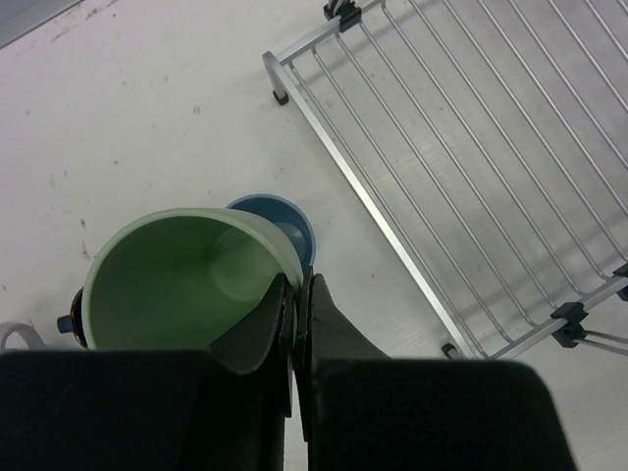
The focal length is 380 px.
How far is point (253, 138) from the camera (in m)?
0.379
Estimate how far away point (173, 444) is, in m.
0.035
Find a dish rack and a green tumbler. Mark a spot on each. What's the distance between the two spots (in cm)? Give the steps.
Dish rack: pixel (472, 118), depth ≈ 36.7 cm
Green tumbler: pixel (182, 274), depth ≈ 18.3 cm
Difference across the image ≈ 25.2 cm
Depth difference = 36.7 - 18.3 = 18.4 cm
Distance = sqrt(difference across the image^2 + depth difference^2) = sqrt(25.2^2 + 18.4^2) = 31.2 cm
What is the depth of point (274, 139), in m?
0.378
